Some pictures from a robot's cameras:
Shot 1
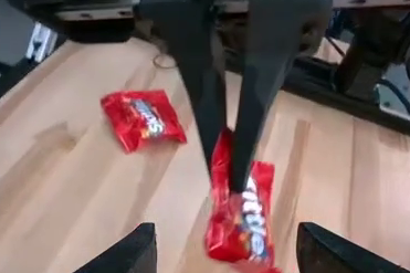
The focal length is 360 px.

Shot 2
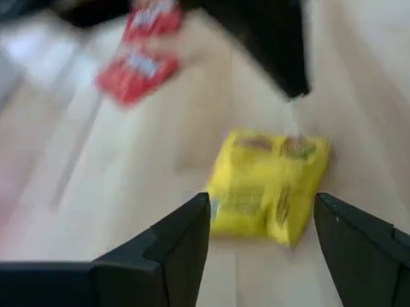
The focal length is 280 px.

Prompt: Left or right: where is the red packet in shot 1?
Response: left

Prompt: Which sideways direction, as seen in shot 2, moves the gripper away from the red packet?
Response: right

